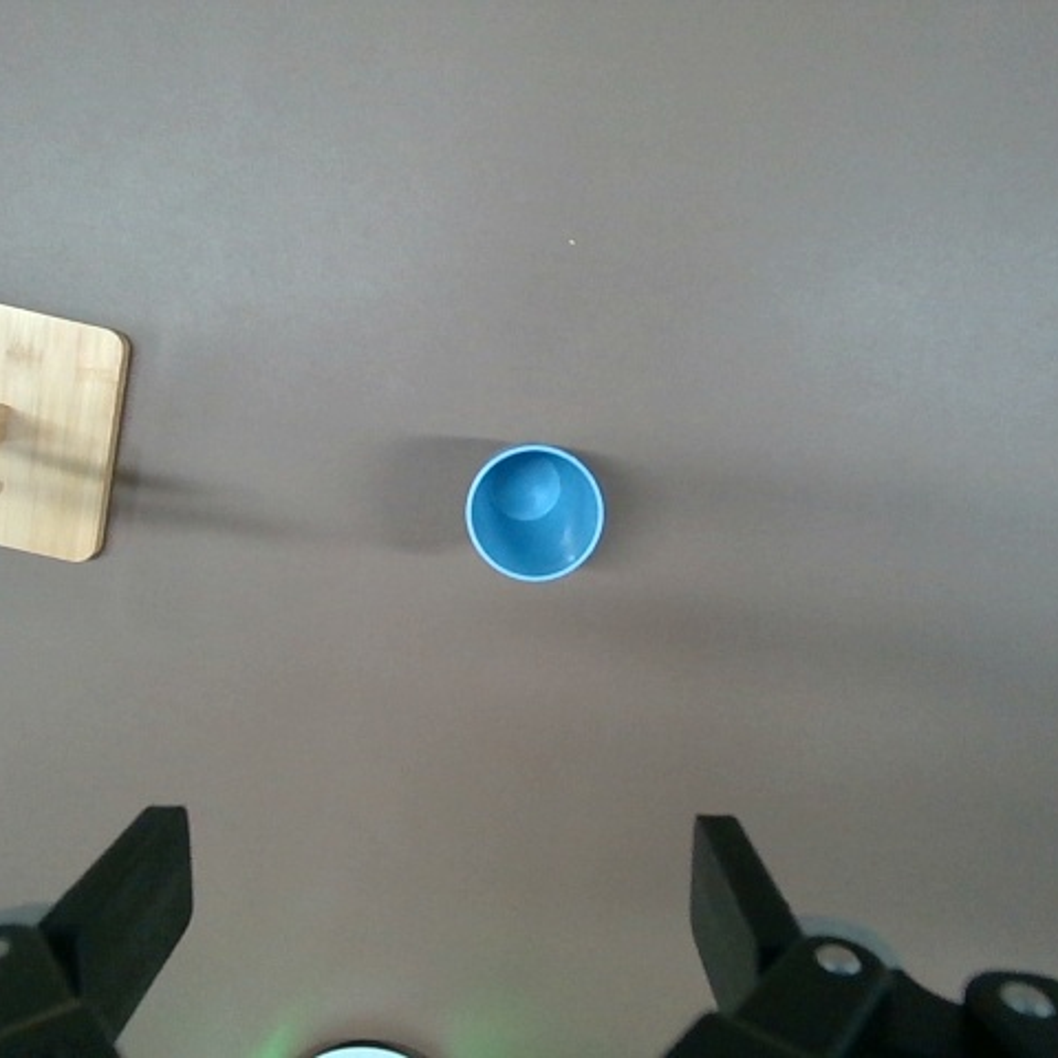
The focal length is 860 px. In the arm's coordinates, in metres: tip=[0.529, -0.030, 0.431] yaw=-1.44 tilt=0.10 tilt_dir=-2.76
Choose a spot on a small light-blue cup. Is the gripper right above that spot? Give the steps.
Small light-blue cup: pixel (536, 512)
Going straight down, the gripper lands at: (466, 514)
Error right in the image ≈ 0.049 m
Error up in the image ≈ 0.001 m
Image right, in the arm's axes = (cos(yaw), sin(yaw)) = (cos(-1.44), sin(-1.44)) = (0.130, -0.991)
Image up, in the arm's axes = (-sin(yaw), cos(yaw)) = (0.991, 0.130)
Move = error right × image right + error up × image up = 0.049 × (0.130, -0.991) + 0.001 × (0.991, 0.130) = (0.007, -0.048) m
Goal = tip + move = (0.529, -0.030) + (0.007, -0.048) = (0.536, -0.078) m
Distance to move = √(0.007² + (-0.048)²) = 0.049 m
Lined up (within 0.02 m)? 0.049 ≥ 0.02, so no
